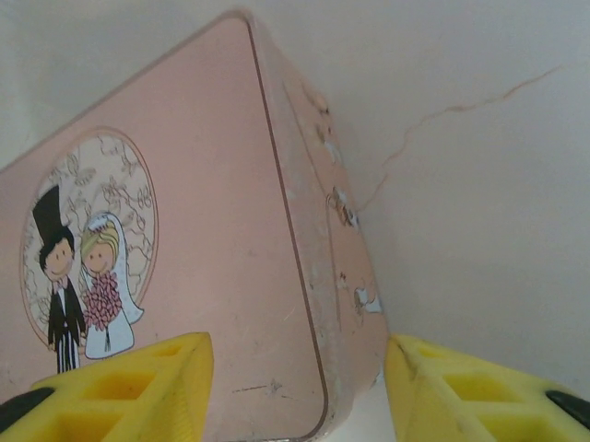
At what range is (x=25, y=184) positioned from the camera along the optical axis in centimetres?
23.1

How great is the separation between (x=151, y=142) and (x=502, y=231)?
176 millimetres

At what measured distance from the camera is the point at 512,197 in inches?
6.82

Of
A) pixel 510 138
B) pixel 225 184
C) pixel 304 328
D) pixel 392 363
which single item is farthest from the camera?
pixel 510 138

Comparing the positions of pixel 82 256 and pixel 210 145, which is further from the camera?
pixel 82 256

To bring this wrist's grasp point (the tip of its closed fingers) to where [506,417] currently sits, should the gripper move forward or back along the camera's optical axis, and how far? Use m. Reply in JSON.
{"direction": "back", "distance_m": 0.035}

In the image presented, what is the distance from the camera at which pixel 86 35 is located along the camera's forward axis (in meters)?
0.39

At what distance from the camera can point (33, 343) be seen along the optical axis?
0.21 meters

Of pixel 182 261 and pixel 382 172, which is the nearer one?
pixel 182 261

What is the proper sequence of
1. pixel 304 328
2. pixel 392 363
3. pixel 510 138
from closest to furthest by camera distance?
pixel 392 363
pixel 304 328
pixel 510 138

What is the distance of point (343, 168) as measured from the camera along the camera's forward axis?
212 mm

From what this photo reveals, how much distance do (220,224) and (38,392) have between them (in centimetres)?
9.2

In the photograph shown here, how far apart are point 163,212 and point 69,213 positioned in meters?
0.08

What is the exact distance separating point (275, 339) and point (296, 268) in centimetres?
2.7

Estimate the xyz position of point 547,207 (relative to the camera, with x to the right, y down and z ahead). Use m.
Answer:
(0.117, -0.006, 0.166)

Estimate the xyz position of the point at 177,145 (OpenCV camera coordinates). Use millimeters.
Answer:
(-54, -35, 168)

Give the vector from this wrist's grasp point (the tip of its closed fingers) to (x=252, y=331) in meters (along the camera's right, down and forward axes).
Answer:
(-0.017, 0.008, 0.041)

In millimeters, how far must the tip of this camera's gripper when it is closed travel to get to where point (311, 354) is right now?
31

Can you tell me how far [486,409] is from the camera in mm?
59

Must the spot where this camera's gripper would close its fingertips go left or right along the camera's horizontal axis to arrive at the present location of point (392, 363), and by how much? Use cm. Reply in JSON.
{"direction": "right", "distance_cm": 2.2}

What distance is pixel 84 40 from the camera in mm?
392

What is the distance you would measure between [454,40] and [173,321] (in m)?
0.21

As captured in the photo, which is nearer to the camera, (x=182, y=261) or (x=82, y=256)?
(x=182, y=261)

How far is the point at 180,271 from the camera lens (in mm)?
156

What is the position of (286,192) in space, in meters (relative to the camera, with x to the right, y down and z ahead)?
(-0.003, -0.011, 0.136)

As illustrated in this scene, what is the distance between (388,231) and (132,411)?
0.16 m

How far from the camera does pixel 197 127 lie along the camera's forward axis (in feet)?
0.53
